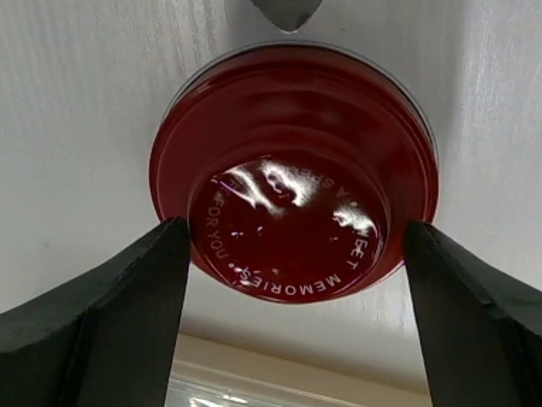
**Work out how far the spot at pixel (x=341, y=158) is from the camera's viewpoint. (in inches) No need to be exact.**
5 inches

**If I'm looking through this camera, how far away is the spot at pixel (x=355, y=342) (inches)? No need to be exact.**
8 inches

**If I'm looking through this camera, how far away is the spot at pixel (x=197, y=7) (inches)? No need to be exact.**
6 inches

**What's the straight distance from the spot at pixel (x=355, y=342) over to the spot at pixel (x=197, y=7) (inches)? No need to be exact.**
5 inches

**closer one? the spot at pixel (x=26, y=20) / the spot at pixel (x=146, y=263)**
The spot at pixel (x=146, y=263)

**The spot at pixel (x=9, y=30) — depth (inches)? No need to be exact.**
6 inches

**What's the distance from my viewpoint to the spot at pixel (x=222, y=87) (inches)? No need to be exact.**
5 inches

